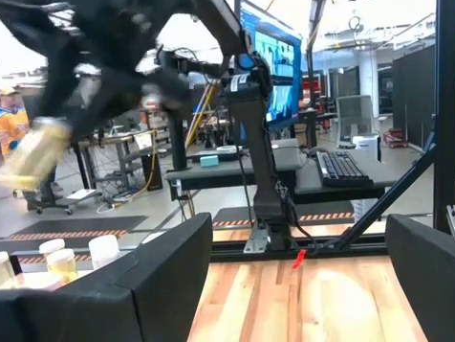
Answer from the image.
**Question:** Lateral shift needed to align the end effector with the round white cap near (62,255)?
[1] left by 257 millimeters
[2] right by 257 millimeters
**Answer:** [1] left by 257 millimeters

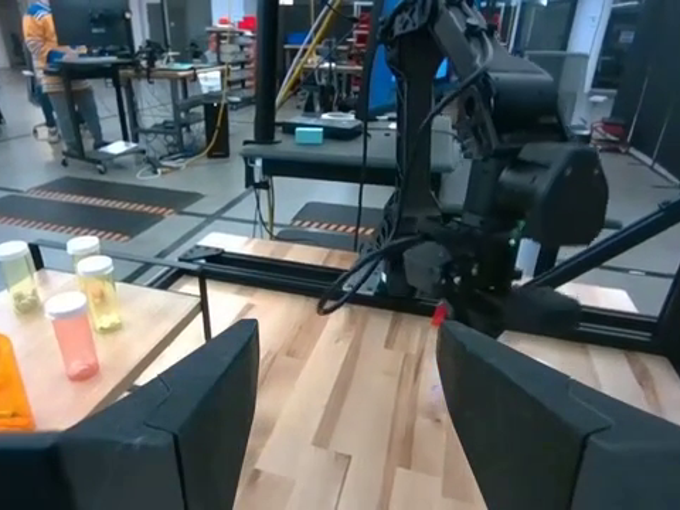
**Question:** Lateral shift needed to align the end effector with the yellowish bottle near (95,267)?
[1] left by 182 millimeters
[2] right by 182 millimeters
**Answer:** [1] left by 182 millimeters

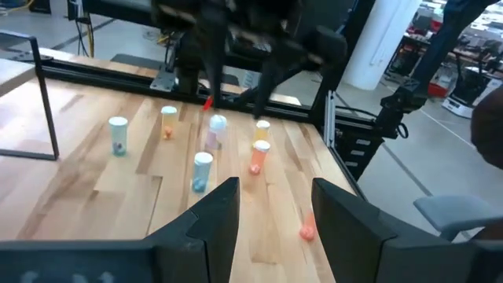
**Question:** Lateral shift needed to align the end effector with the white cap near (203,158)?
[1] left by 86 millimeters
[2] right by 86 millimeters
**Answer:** [1] left by 86 millimeters

